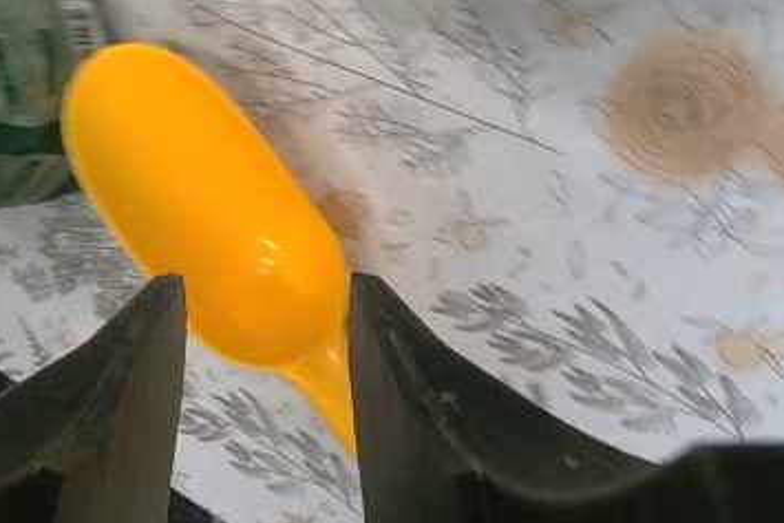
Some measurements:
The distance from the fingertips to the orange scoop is fifteen centimetres.
